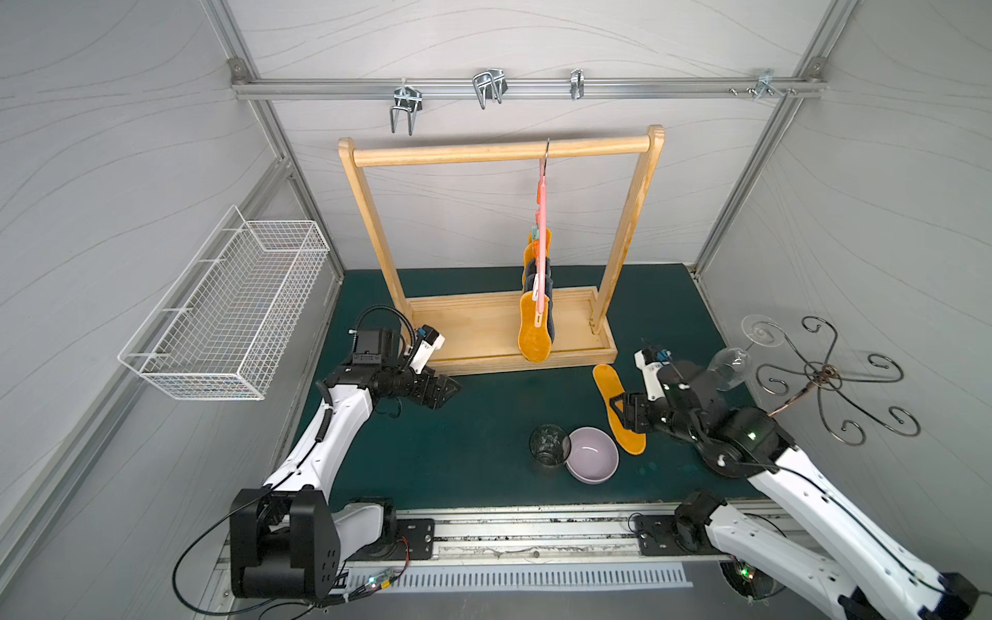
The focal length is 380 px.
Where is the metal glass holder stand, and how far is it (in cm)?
(825, 376), 63.0 cm
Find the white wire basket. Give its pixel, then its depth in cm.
(259, 278), 77.6 cm
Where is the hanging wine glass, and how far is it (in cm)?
(762, 330), 68.0 cm
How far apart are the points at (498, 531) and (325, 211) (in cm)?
94.1
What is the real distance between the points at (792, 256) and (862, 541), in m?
0.654
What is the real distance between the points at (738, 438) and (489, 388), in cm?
60.1
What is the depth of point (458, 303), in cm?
110.1
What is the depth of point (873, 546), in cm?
41.9
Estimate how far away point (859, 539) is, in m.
0.424
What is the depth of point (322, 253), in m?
0.804
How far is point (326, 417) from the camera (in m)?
0.512
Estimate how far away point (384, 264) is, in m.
0.796
